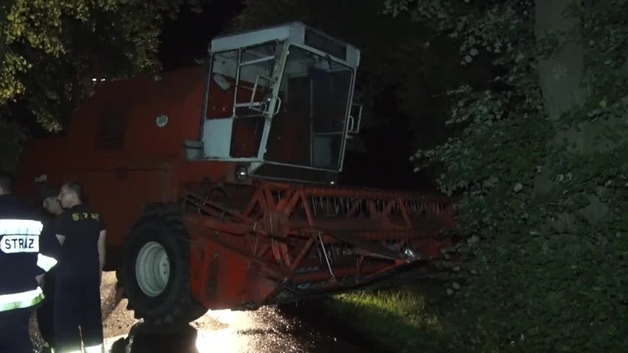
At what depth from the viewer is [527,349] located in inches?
198

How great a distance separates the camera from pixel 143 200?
8492 mm

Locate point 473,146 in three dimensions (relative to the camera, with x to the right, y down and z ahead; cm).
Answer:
(122, -23, 525)

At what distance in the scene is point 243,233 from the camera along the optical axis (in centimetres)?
714

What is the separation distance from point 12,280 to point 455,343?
359 cm

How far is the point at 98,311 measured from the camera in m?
5.96

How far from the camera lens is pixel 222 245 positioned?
7.15 m

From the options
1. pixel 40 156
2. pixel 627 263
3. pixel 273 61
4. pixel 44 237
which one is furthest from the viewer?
pixel 40 156

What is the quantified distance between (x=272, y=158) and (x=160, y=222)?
5.22 ft

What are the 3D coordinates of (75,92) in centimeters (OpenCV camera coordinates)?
(-658, -232, 1900)

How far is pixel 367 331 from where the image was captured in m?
8.47

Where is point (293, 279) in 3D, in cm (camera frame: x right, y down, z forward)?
(-20, 104, 696)

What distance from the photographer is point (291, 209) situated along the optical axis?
7.02 metres

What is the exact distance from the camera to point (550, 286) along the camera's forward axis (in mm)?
4688

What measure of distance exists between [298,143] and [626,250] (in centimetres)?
524

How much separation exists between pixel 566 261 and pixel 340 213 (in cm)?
392

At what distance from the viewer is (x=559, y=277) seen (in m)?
4.64

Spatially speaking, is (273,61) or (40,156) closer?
(273,61)

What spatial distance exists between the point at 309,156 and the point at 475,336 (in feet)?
13.7

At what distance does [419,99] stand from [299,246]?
4.20m

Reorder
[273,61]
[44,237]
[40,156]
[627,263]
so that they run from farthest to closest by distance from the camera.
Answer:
[40,156] → [273,61] → [44,237] → [627,263]

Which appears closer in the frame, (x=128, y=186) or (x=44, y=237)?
(x=44, y=237)

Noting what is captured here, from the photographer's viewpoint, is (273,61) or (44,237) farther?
(273,61)
